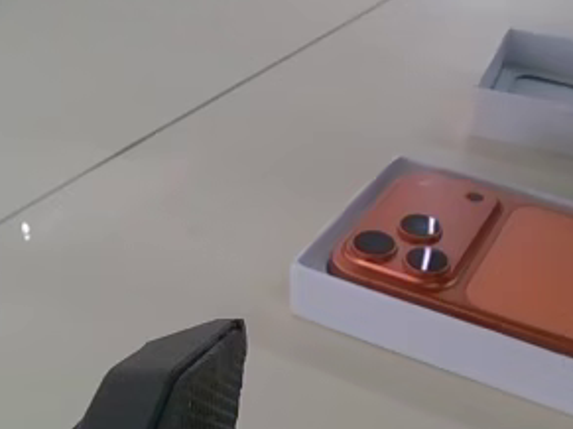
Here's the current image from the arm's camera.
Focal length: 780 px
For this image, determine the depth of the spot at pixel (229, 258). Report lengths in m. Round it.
0.30 m, roughly.
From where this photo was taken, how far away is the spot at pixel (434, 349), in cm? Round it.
It's roughly 24 cm from the lens.
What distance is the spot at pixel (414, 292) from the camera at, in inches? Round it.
10 in.
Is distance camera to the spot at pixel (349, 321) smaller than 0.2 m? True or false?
false
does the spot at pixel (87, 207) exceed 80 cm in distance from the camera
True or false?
false
